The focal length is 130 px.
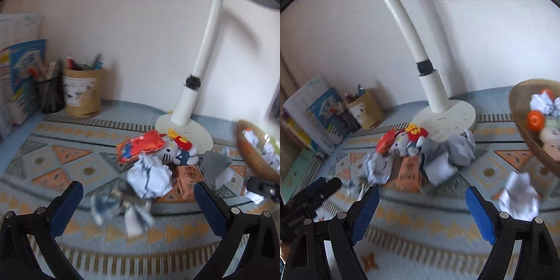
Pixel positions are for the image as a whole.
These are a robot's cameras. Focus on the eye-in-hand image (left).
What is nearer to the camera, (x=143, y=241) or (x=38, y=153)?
(x=143, y=241)

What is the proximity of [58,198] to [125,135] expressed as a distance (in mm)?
223

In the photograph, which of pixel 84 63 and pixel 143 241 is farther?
pixel 84 63

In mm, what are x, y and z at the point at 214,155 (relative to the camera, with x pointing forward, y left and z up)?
(205, -131, -25)

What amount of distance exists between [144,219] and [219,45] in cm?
44.2

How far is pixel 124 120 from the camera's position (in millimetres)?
330

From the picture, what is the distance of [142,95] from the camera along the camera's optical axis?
36.5 cm

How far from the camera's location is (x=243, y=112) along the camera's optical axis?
0.384m

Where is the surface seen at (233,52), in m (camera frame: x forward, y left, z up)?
(0.254, -0.280, 0.264)

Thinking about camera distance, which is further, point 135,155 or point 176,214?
point 135,155

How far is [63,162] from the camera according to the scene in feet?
0.650

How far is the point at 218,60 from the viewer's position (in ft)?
0.924

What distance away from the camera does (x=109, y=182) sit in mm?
191

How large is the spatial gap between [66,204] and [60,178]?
131 mm

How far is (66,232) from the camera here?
4.61 inches

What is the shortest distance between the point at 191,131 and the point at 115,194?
24.4 cm

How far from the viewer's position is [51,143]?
0.223m
